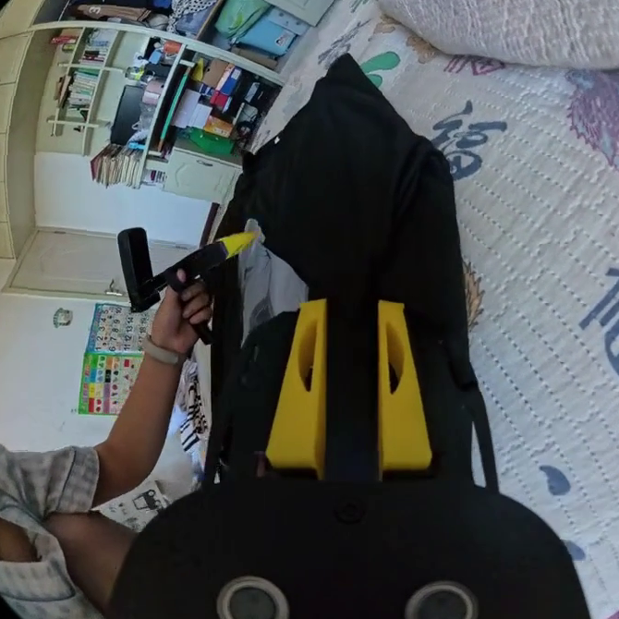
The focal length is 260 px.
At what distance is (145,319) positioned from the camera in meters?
1.982

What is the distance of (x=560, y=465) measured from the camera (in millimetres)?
71

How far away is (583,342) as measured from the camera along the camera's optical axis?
7.2 cm

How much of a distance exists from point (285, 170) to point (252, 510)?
34.0 centimetres

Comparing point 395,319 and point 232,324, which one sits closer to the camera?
point 395,319

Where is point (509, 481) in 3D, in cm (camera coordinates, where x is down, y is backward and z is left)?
(9.1, -9.0, -9.9)

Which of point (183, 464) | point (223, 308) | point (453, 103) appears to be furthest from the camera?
point (183, 464)

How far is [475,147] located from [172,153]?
207.5 cm

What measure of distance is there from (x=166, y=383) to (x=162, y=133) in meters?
1.938

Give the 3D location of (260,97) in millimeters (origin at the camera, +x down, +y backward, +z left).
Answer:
(-1371, -1382, 376)

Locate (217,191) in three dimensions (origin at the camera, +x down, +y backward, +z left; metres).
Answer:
(-0.928, -1.932, 0.761)

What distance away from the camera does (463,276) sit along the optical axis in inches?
5.02

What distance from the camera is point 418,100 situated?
159 millimetres

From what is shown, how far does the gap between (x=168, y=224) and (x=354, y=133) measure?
2.857 meters

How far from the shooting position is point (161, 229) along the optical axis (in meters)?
2.498

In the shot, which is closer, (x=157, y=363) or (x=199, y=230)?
(x=157, y=363)

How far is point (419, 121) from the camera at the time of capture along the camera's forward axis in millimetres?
158

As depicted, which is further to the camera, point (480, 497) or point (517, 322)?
point (517, 322)

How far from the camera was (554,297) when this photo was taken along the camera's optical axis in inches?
3.38

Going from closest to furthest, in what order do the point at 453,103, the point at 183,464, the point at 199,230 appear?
the point at 453,103 → the point at 183,464 → the point at 199,230

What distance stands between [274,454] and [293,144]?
1.136 ft

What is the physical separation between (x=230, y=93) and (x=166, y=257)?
5.720 feet

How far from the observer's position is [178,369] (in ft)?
1.233
